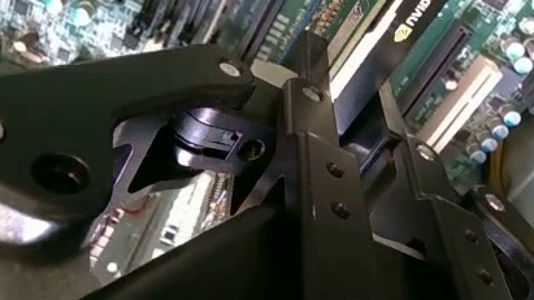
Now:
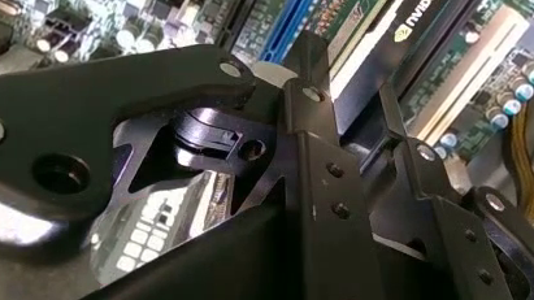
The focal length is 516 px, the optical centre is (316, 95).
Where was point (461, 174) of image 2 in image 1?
hidden
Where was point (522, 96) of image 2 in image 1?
[498, 136]
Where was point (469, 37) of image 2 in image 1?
[449, 84]
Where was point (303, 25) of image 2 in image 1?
hidden
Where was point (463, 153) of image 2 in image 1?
hidden
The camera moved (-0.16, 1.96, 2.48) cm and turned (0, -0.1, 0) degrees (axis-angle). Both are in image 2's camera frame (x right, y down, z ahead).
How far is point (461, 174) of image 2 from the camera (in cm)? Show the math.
In image 1: hidden, so can't triangulate
Estimated depth ≈ 24.6 cm
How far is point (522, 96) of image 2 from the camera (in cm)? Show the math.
In image 1: (498, 136)
Lens distortion: small
Without the rotation = (498, 136) rotated by (0, 0.1, 0) degrees = (499, 136)
Shift in y = 136 − 96 = 40 px
Pixels from centre = 136 − 95 = 41 px
Depth = (focal length × move down − pixels from centre × move ahead) ÷ shift = (516 × 1.96 − 41 × 2.48) ÷ 40 = (1011.36 − 101.68) ÷ 40 = 909.68 ÷ 40 = 22.7 cm
